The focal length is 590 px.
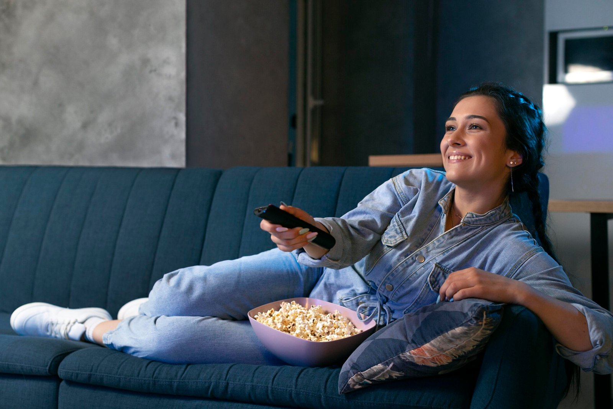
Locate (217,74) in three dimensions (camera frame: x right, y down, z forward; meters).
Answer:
(-0.50, -0.73, 3.36)

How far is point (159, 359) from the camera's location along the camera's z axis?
1.52 m

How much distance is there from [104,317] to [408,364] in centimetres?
112

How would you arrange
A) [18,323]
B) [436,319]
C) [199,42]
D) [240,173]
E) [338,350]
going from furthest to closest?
[199,42], [240,173], [18,323], [338,350], [436,319]

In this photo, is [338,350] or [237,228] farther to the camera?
[237,228]

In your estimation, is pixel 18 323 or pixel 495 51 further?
pixel 495 51

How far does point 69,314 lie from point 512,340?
1362 mm

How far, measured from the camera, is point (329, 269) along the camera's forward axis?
165 centimetres

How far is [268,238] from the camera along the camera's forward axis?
2.01 meters

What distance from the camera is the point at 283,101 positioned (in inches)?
169

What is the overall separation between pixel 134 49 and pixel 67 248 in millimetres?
1244

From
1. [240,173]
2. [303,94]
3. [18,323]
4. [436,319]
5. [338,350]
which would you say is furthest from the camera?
[303,94]

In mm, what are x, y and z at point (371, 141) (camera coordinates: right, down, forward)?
(555, -540, 5105)

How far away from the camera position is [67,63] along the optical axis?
3.22 meters

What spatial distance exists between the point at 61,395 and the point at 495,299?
1.14 meters

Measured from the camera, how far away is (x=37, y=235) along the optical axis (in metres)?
2.34

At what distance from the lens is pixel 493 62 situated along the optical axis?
16.6ft

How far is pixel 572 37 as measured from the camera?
3.69m

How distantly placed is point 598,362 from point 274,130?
3218mm

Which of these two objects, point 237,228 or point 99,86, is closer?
point 237,228

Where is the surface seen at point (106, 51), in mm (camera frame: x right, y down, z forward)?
(-1051, -804, 3125)

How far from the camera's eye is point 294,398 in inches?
51.0

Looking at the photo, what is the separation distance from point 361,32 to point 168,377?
13.8 ft
